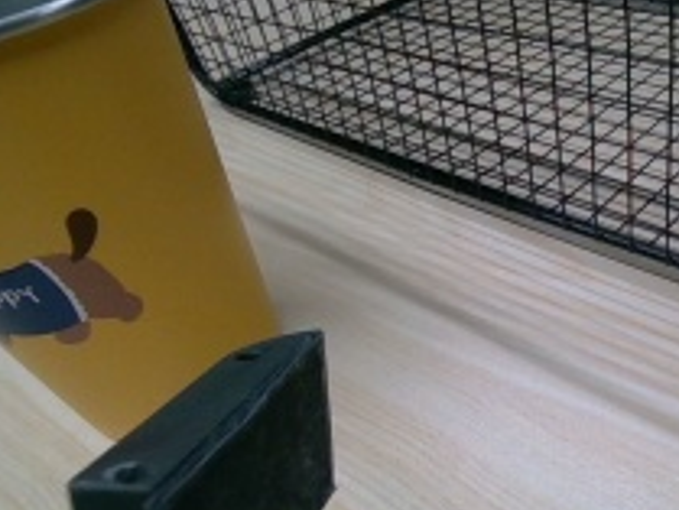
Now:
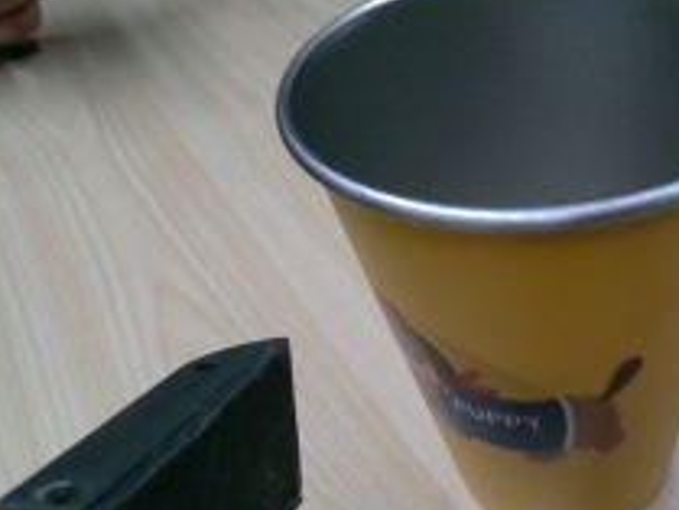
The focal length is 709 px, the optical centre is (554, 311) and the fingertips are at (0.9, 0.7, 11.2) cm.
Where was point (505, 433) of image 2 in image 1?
[19, 316]
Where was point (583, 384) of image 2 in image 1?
[47, 244]
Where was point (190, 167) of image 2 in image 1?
out of view
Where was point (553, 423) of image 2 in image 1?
[50, 292]
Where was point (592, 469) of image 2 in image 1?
[131, 342]
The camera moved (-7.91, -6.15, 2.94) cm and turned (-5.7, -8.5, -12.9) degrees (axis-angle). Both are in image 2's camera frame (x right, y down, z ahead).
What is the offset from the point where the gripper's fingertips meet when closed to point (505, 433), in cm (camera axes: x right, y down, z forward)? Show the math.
In image 1: (19, 316)
Lens distortion: small
Corrected for the turn = (19, 316) rotated by (5.7, 8.5, 12.9) degrees = (181, 149)
Shift in x = 181 - 505 = -324 px
Pixels from centre = 181 - 554 = -373 px
Depth = (focal length * move right - pixels from centre * move ahead) / shift = (709 * (-7.91) - (-373) * 2.94) / (-324) = (-5608.19 - (-1096.62)) / (-324) = -4511.57 / (-324) = 13.9 cm
Right of the camera = (x - centre x) * depth / focal length = (505 - 554) * 13.9 / 709 = -1.0 cm
Down from the camera = (y - centre y) * depth / focal length = (433 - 311) * 13.9 / 709 = 2.4 cm
From the fingertips = (right, down, depth) - fingertips = (-1.0, 2.4, 13.9) - (0.9, 0.7, 11.2) = (-1.9, 1.7, 2.7) cm
Would closing now pinch that exact spot? no
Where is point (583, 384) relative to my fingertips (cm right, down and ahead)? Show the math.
In image 1: (47, 244)
Lens distortion: small
Corrected for the turn = (47, 244) rotated by (5.7, 8.5, 12.9) degrees = (215, 88)
Shift in x = 215 - 583 = -368 px
Pixels from centre = 215 - 554 = -339 px
Depth = (focal length * move right - pixels from centre * move ahead) / shift = (709 * (-7.91) - (-339) * 2.94) / (-368) = (-5608.19 - (-996.66)) / (-368) = -4611.53 / (-368) = 12.5 cm
Right of the camera = (x - centre x) * depth / focal length = (583 - 554) * 12.5 / 709 = 0.5 cm
Down from the camera = (y - centre y) * depth / focal length = (384 - 311) * 12.5 / 709 = 1.3 cm
From the fingertips = (right, down, depth) - fingertips = (0.5, 1.3, 12.5) - (0.9, 0.7, 11.2) = (-0.4, 0.6, 1.3) cm
Would closing now pinch that exact spot? maybe
